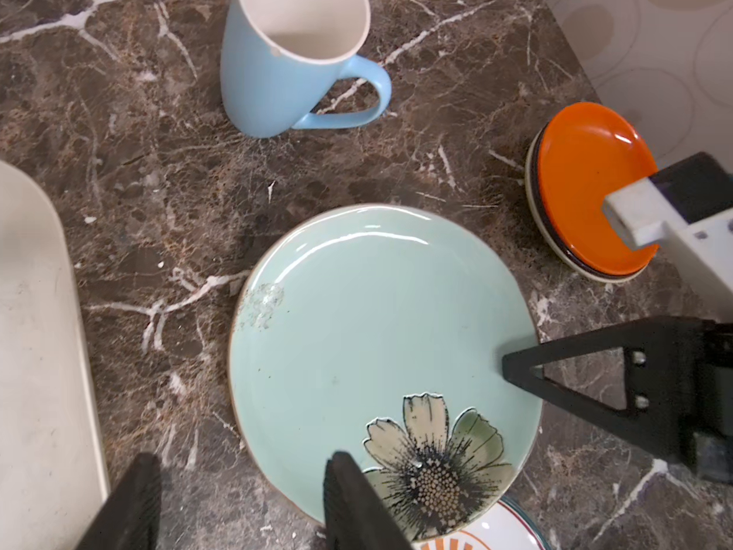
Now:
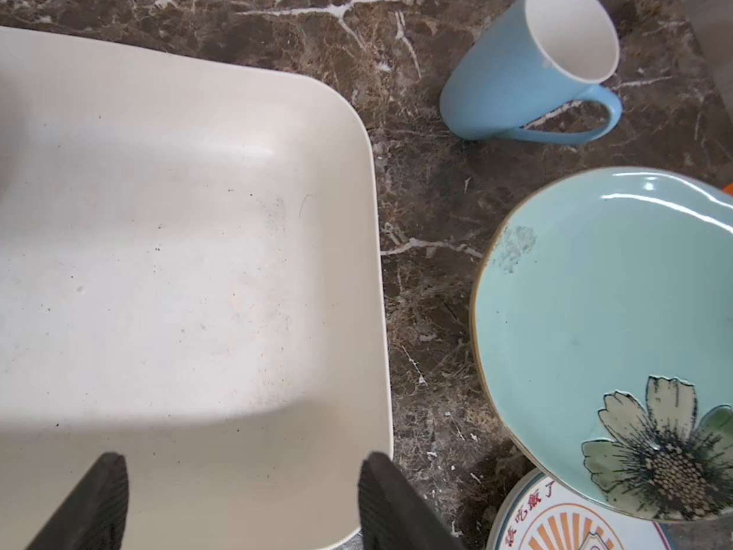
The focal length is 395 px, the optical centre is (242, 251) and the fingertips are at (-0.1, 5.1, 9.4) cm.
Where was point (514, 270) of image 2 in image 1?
[269, 325]
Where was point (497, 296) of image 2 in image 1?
[255, 355]
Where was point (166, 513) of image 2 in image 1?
out of view
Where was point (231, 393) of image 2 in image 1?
out of view
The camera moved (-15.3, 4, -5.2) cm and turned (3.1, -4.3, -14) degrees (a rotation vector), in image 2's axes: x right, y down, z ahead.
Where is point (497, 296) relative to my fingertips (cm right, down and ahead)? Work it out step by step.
In image 1: (255, 355)
Lens distortion: small
Corrected for the turn = (255, 355) rotated by (-3.1, 4.3, 14) degrees = (256, 382)
Parallax in x = 256 - 497 = -241 px
Pixels from centre = 256 - 242 = 14 px
Depth = (focal length * move right - pixels from centre * move ahead) / parallax = (395 * (-15.3) - 14 * (-5.2)) / (-241) = (-6043.5 - (-72.8)) / (-241) = -5970.7 / (-241) = 24.8 cm
Right of the camera ≈ 16.1 cm
Down from the camera ≈ 2.7 cm
Offset = (right, down, depth) - fingertips = (16.1, 2.7, 24.8) - (-0.1, 5.1, 9.4) = (16.2, -2.4, 15.4) cm
Would closing now pinch that exact spot? no
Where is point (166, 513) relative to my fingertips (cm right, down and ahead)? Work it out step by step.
In image 1: out of view, so can't triangulate
Depth ≈ 24.1 cm
Right of the camera ≈ -4.6 cm
Down from the camera ≈ 15.0 cm
Offset = (right, down, depth) - fingertips = (-4.6, 15.0, 24.1) - (-0.1, 5.1, 9.4) = (-4.5, 9.9, 14.7) cm
Would closing now pinch that exact spot? no
